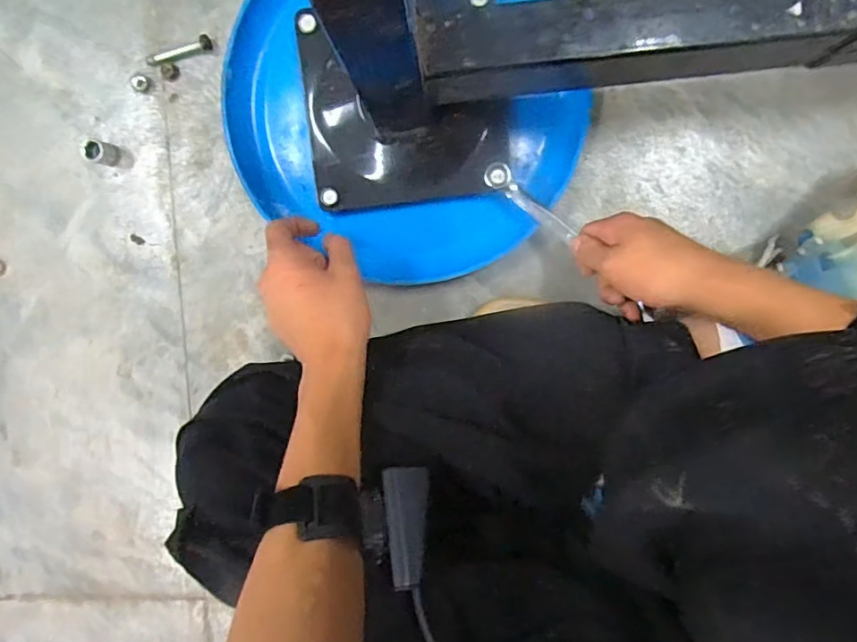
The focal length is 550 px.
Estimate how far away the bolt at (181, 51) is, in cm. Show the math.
Edge pixels: (146, 61), (212, 41)
Actual span ~ 6.0 cm
Apparent span = sqrt((212 - 146)**2 + (61 - 41)**2) = 69 px
Depth = focal length * actual span / apparent span = 550 * 6.0 / 69 = 47.8 cm
